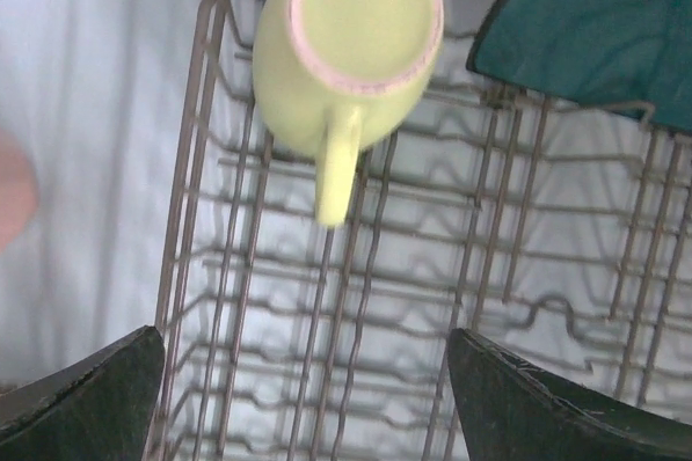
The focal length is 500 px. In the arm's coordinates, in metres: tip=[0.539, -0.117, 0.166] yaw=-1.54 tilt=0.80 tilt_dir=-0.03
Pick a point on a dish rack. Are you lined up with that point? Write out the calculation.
Dish rack: at (569, 231)
Where the gripper would land if lowered vertically: (286, 287)
Gap right in the picture ≈ 0.173 m
Gap up in the picture ≈ 0.034 m
Picture right, in the arm's axes = (cos(yaw), sin(yaw)) = (cos(-1.54), sin(-1.54)) = (0.031, -1.000)
Picture up, in the arm's axes = (-sin(yaw), cos(yaw)) = (1.000, 0.031)
Move = gap right * picture right + gap up * picture up = 0.173 * (0.031, -1.000) + 0.034 * (1.000, 0.031) = (0.039, -0.172) m
New position = tip + move = (0.539, -0.117) + (0.039, -0.172) = (0.578, -0.289) m
Length of the move = sqrt(0.039^2 + (-0.172)^2) = 0.176 m
Lined up (within 0.02 m)? 0.176 >= 0.02, so no
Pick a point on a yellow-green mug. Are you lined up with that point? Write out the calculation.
Yellow-green mug: at (343, 51)
Where the gripper would land if lowered vertically: (286, 287)
Gap right in the picture ≈ 0.017 m
Gap up in the picture ≈ 0.096 m
Picture right, in the arm's axes = (cos(yaw), sin(yaw)) = (cos(-1.54), sin(-1.54)) = (0.031, -1.000)
Picture up, in the arm's axes = (-sin(yaw), cos(yaw)) = (1.000, 0.031)
Move = gap right * picture right + gap up * picture up = 0.017 * (0.031, -1.000) + 0.096 * (1.000, 0.031) = (0.097, -0.014) m
New position = tip + move = (0.539, -0.117) + (0.097, -0.014) = (0.636, -0.131) m
Length of the move = sqrt(0.097^2 + (-0.014)^2) = 0.098 m
Lined up (within 0.02 m)? 0.098 >= 0.02, so no
